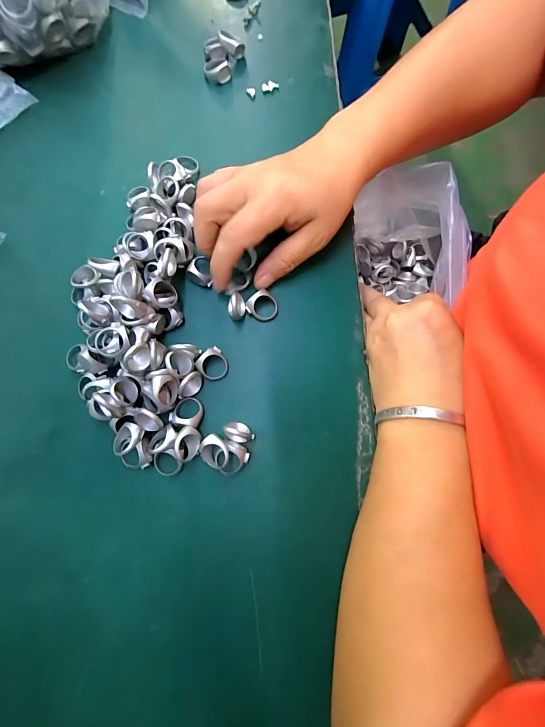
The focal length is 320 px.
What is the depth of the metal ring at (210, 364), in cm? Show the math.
Edge pixels: (203, 352), (222, 379)
Actual size ≈ 2.4 cm
Apparent size = √((222 − 203)² + (379 − 352)²) = 33 px
Distance from the camera = focal length × actual size / apparent size = 320 × 2.4 / 33 = 23.3 cm
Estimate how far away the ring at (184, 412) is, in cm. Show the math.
Edge pixels: (169, 415), (203, 415)
Actual size ≈ 2.4 cm
Apparent size = 203 − 169 = 34 px
Distance from the camera = focal length × actual size / apparent size = 320 × 2.4 / 34 = 22.6 cm
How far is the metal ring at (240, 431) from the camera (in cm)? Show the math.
Edge pixels: (223, 427), (254, 438)
Actual size ≈ 2.3 cm
Apparent size = √((254 − 223)² + (438 − 427)²) = 33 px
Distance from the camera = focal length × actual size / apparent size = 320 × 2.3 / 33 = 22.3 cm
